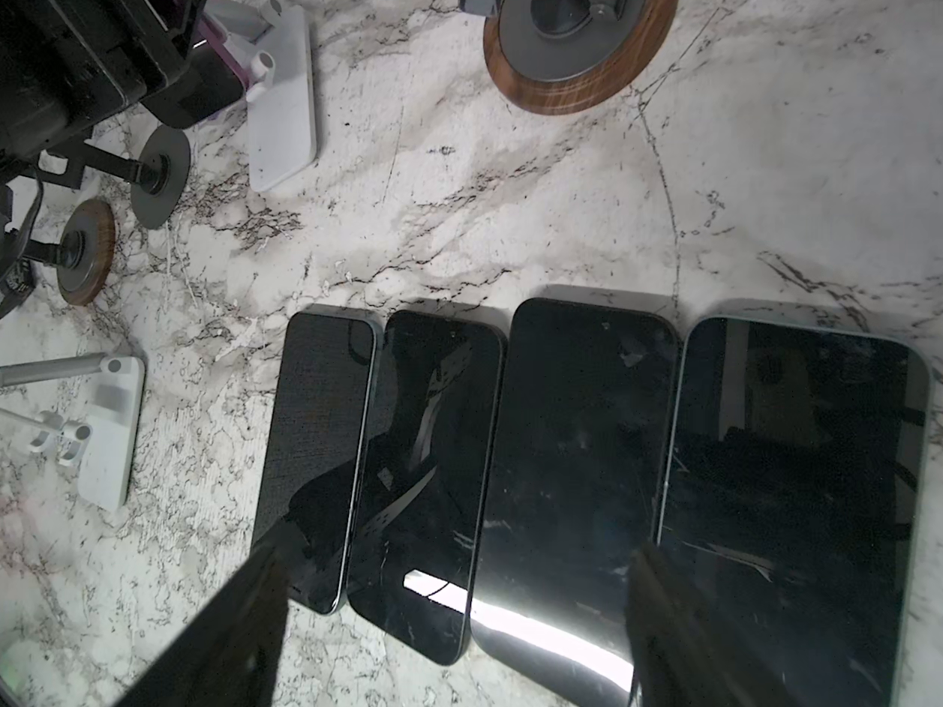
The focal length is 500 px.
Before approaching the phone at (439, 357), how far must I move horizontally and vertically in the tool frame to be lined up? 0.4 centimetres to the left / 5.3 centimetres down.
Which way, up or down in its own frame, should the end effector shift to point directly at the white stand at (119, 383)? Down.
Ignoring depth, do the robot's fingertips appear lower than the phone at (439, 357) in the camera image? Yes.
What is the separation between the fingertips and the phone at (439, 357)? 15.5 centimetres.
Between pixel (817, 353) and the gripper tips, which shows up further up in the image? Pixel (817, 353).
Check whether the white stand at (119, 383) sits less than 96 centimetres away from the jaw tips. Yes.
